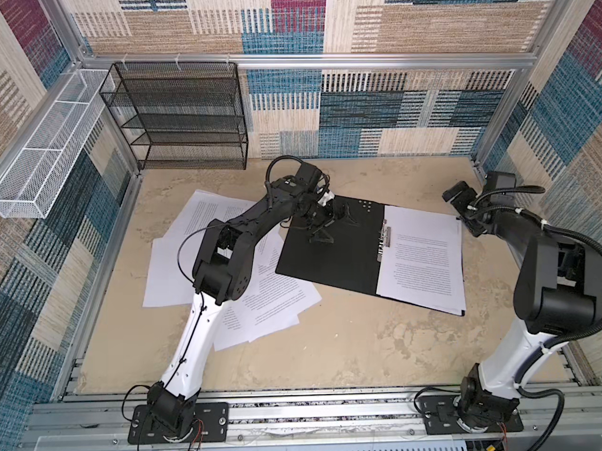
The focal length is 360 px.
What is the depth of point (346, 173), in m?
1.210
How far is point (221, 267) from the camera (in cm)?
63.9
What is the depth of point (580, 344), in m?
0.854
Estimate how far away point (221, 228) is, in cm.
64.1
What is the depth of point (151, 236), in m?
1.044
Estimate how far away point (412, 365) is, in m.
0.823
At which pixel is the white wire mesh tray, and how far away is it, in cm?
(85, 95), 91.6 cm
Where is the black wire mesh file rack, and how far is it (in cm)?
(173, 114), 112.1 cm
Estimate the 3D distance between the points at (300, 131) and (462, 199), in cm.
54.4
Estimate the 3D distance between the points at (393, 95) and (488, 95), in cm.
28.7
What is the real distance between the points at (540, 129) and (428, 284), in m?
0.516
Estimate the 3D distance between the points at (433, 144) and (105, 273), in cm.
111.1
